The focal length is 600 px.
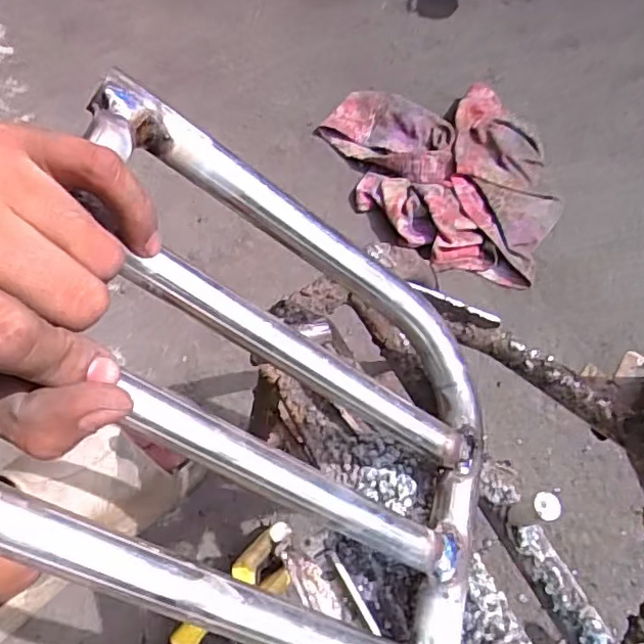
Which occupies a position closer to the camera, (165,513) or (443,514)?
(443,514)

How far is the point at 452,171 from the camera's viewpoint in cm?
70.6

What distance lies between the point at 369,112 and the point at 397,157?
0.305 ft

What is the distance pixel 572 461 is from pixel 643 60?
59.8cm

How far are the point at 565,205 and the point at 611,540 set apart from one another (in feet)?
1.246

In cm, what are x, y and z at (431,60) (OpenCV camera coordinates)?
(15.1, -36.0, 83.0)

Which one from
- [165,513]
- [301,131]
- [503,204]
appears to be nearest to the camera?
[165,513]

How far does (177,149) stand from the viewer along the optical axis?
25.7cm

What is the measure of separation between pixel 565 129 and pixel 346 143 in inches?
11.27

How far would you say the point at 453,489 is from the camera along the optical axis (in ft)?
0.976

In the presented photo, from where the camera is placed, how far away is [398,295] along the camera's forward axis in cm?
31.1

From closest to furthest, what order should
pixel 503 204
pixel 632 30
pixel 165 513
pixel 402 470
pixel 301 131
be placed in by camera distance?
pixel 402 470
pixel 165 513
pixel 503 204
pixel 301 131
pixel 632 30

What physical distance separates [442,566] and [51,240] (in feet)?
0.696

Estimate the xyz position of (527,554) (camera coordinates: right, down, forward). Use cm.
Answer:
(10.5, 11.9, 30.9)

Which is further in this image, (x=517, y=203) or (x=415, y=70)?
(x=415, y=70)

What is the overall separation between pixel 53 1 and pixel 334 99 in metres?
0.459

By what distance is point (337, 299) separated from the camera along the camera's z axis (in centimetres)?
37.8

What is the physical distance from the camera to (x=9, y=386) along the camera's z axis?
0.193 meters

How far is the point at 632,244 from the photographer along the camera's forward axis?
0.710 meters

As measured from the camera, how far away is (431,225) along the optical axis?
2.238 feet

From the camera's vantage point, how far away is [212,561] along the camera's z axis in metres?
0.544

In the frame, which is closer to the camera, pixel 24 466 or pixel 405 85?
pixel 24 466

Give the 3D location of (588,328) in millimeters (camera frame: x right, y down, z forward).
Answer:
(287, 7, 650)
